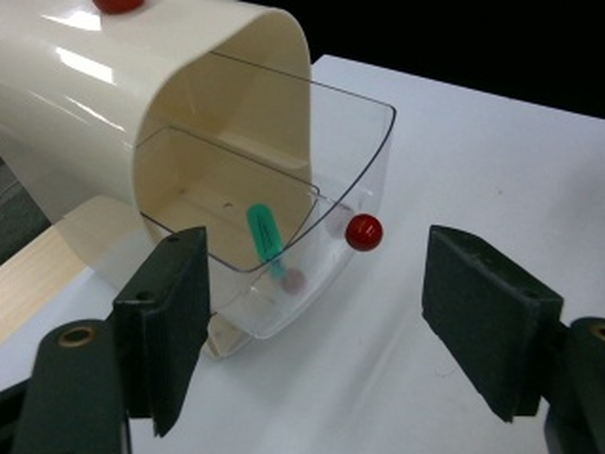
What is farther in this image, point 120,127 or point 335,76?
point 335,76

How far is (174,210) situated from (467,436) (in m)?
0.286

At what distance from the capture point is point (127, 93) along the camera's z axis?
15.0cm

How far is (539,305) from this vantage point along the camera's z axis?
2.74 inches

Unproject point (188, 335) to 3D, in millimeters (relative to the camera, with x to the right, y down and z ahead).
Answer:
(-23, 21, 80)

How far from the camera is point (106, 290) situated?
0.343 metres

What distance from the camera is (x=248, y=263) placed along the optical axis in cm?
32.5

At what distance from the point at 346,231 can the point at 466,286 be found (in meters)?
0.101

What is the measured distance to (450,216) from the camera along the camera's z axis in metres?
0.380

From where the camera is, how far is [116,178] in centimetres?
15.9

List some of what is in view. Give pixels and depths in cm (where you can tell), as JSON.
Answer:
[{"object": "clear drawer", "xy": [339, 190]}, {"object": "green pen", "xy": [265, 233], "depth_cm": 23.5}]

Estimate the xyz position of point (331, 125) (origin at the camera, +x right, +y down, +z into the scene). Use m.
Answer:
(0.017, -0.059, 0.239)

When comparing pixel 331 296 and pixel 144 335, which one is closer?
pixel 144 335

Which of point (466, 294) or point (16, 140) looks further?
point (16, 140)

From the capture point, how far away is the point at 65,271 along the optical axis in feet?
1.244

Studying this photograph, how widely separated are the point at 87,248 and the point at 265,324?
0.545ft

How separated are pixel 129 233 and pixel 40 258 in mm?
272

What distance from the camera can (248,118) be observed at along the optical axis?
0.277m
